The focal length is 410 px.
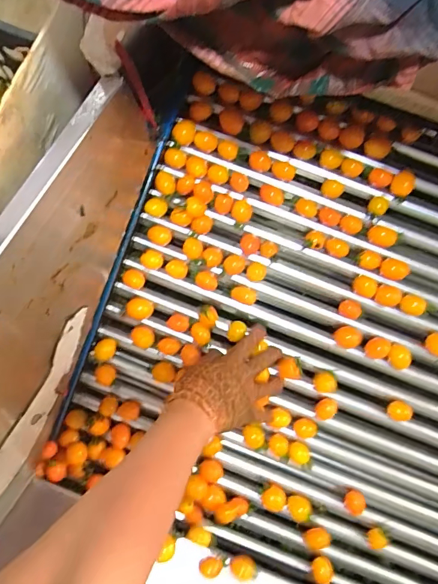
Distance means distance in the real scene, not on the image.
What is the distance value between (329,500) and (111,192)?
0.456 meters

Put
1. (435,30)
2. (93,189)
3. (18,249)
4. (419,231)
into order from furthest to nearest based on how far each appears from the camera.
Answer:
(419,231) > (93,189) > (18,249) > (435,30)

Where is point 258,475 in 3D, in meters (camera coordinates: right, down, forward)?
(0.051, 0.236, 0.532)

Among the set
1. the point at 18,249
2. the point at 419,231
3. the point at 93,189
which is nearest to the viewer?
the point at 18,249

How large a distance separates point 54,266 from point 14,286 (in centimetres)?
4.5

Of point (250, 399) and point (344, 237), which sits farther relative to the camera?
point (344, 237)

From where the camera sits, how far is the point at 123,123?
1.382 ft

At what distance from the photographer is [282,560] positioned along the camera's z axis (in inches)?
21.04

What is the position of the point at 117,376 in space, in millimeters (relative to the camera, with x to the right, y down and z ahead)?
(-131, 109, 538)

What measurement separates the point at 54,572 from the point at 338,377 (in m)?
0.377

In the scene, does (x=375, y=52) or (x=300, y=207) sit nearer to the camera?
(x=375, y=52)

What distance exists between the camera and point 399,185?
0.483m

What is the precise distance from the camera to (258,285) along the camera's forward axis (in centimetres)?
51.8

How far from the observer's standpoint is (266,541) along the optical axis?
54.4 cm

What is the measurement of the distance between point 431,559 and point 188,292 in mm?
459

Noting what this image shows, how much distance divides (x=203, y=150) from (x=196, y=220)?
0.283ft

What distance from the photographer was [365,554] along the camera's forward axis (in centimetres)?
53.0

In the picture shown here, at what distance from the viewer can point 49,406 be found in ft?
1.550

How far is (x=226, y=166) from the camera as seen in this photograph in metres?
0.509

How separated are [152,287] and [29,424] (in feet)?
0.687

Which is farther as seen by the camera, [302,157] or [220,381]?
[302,157]

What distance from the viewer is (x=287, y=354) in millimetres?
522

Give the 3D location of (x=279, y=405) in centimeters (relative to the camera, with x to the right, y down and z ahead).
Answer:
(7.6, 14.3, 52.1)
